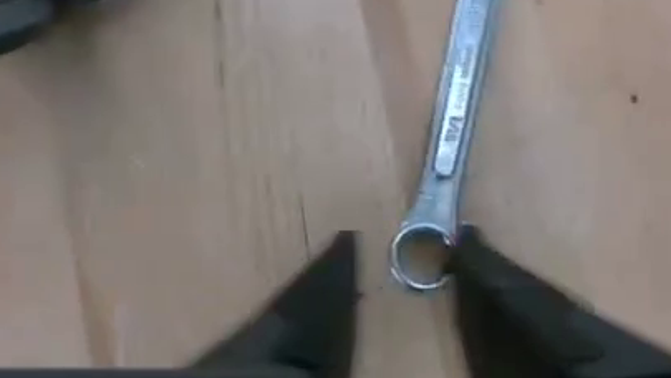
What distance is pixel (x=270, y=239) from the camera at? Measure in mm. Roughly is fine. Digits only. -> 135
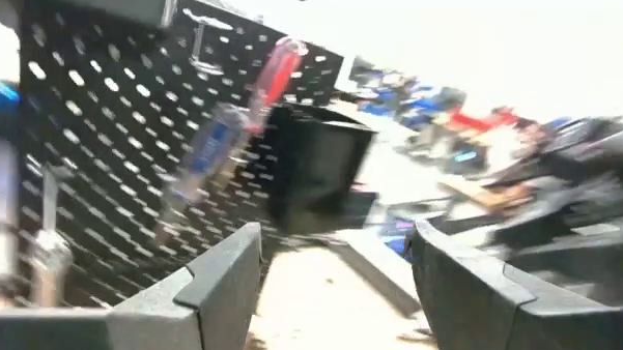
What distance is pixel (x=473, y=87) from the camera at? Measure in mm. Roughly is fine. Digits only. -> 3808
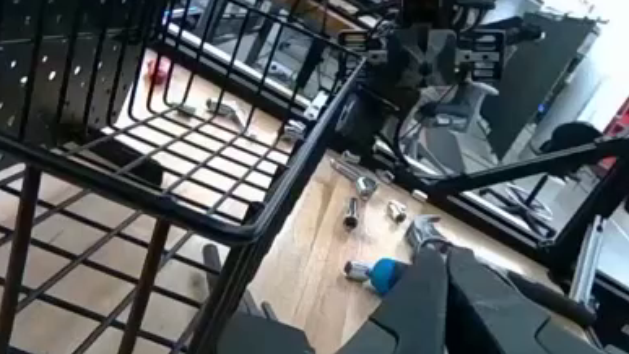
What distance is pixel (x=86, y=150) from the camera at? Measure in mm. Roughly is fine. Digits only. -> 432
